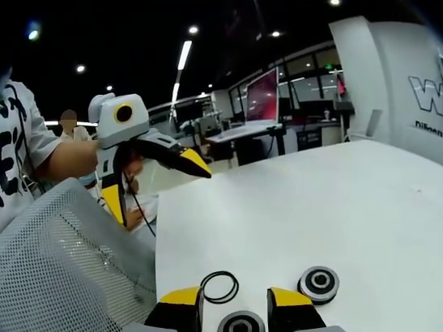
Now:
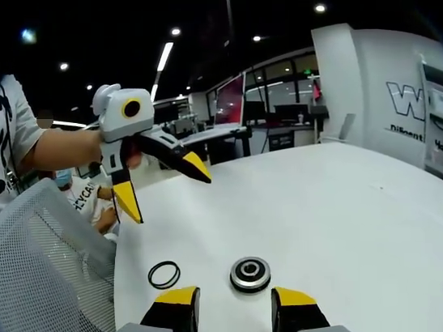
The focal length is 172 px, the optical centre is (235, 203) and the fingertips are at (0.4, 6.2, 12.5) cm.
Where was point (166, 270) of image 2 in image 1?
[223, 283]
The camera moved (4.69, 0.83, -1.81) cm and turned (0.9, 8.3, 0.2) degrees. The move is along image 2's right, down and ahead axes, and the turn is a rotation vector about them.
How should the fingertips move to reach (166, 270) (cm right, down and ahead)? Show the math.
Same point in image 1: (223, 283)
Lens distortion: too large to triangulate
Depth ≈ 19.9 cm
Right of the camera ≈ -9.0 cm
Down from the camera ≈ 8.8 cm
Offset = (right, down, depth) − fingertips = (-9.0, 8.8, 19.9) − (0.4, 6.2, 12.5) = (-9.4, 2.6, 7.4) cm
Between the fingers? no
